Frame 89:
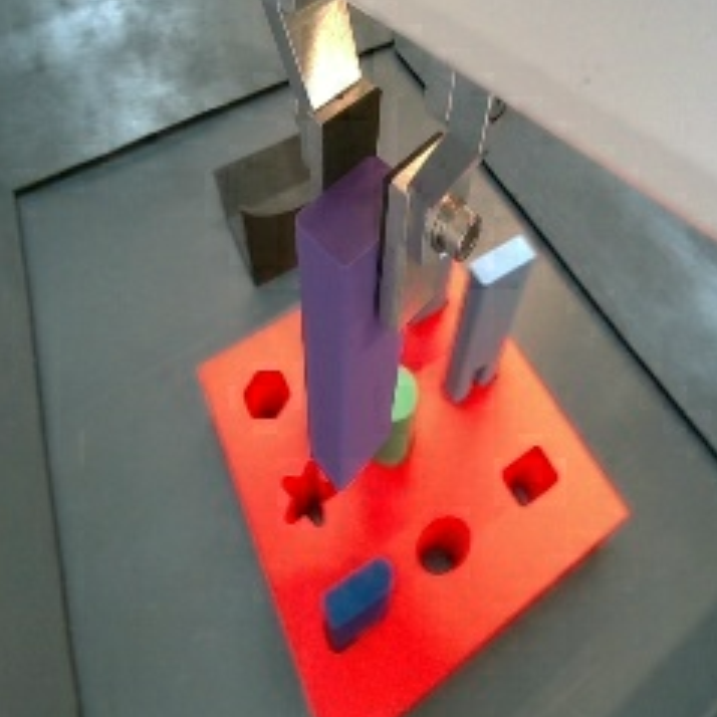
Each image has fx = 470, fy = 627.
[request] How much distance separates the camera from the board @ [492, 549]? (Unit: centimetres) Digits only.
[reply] 31.1
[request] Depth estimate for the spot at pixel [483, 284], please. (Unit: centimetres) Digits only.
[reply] 27.8
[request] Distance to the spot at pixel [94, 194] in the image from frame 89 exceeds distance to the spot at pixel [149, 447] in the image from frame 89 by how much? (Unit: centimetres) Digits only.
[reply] 13.6
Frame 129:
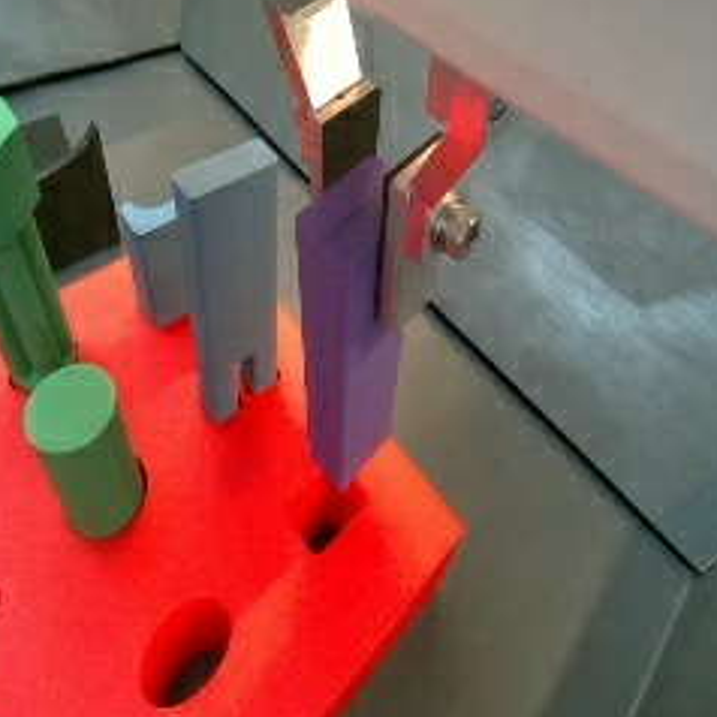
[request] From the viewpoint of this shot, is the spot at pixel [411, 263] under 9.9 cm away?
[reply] no
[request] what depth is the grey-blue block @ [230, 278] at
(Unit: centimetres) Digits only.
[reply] 19.6
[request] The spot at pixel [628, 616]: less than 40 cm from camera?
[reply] yes
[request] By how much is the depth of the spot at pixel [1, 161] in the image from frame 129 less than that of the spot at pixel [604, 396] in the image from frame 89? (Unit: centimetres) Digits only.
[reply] 25.5
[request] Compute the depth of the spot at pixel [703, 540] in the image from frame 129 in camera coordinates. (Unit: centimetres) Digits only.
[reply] 28.2
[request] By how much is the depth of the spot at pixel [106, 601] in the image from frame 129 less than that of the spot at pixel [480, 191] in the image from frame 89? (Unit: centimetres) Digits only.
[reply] 35.2
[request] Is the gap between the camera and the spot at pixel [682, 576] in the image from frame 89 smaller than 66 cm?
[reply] yes
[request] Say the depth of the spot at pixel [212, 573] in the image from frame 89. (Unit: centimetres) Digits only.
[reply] 34.7
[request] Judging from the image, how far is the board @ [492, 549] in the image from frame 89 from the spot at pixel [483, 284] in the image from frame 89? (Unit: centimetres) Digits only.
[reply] 13.1
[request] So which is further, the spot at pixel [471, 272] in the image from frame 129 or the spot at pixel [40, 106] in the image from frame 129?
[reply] spot at pixel [40, 106] in the image from frame 129
